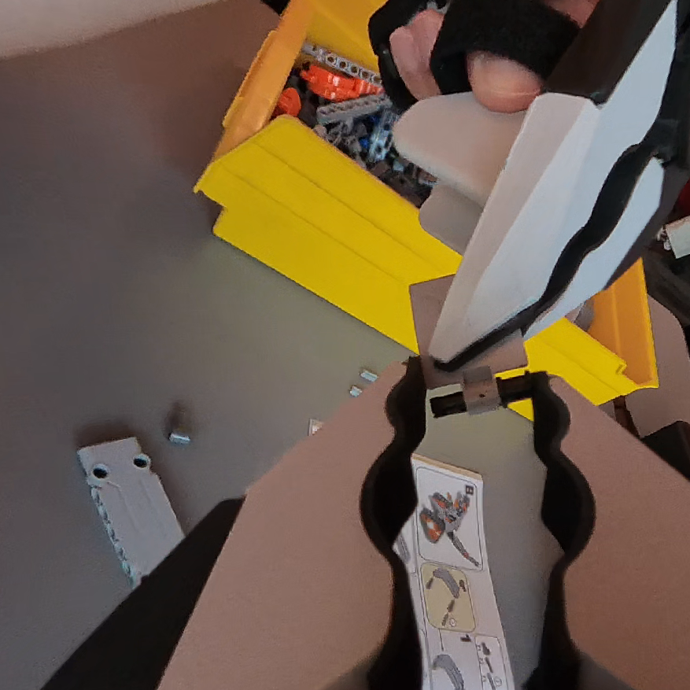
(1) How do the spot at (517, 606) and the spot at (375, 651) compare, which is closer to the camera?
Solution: Pretty sure it's the spot at (375, 651).
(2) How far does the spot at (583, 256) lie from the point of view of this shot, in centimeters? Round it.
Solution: Somewhere near 16 cm.
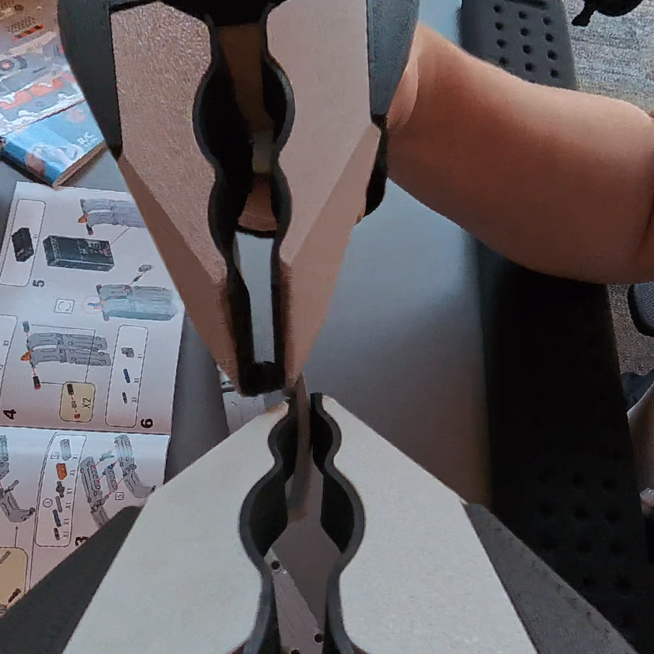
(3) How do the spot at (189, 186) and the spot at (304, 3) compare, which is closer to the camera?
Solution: Pretty sure it's the spot at (189, 186).
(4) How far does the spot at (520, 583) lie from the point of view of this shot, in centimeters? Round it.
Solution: Somewhere near 7 cm.
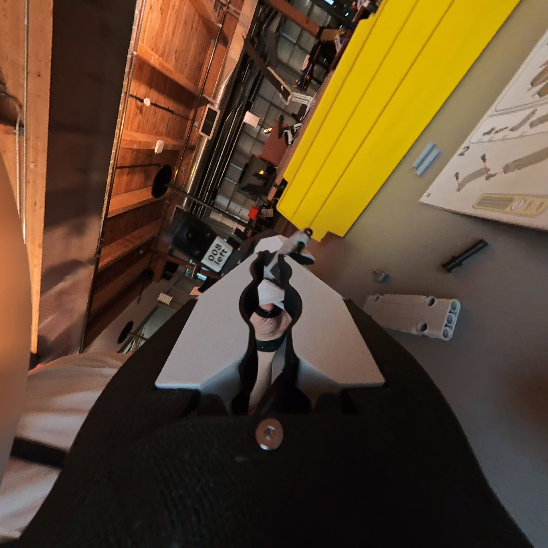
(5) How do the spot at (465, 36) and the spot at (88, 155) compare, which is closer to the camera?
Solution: Pretty sure it's the spot at (465, 36).
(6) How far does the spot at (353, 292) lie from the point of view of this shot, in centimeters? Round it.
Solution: Somewhere near 23 cm.
